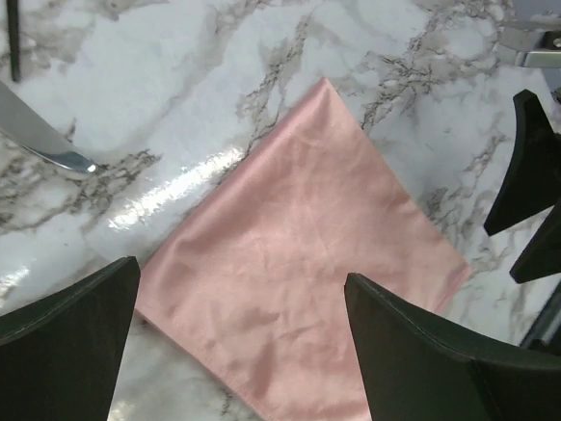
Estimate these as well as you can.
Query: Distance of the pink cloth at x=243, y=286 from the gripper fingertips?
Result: Approximately 5.3 inches.
